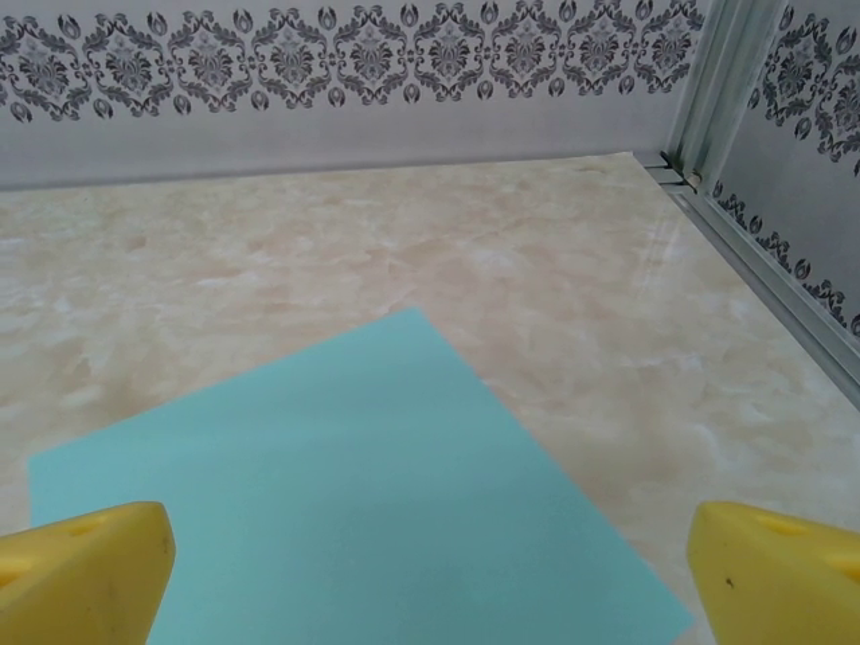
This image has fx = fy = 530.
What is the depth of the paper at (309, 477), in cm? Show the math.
Actual span ≈ 21.4 cm
Edges: (31, 477), (566, 477)
Span in the image = 566 - 31 = 535 px
Distance from the camera = focal length × actual span / span in the image = 530 × 21.4 / 535 = 21.2 cm
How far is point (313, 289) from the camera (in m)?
0.297
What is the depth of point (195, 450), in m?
0.219
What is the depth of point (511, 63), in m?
0.398
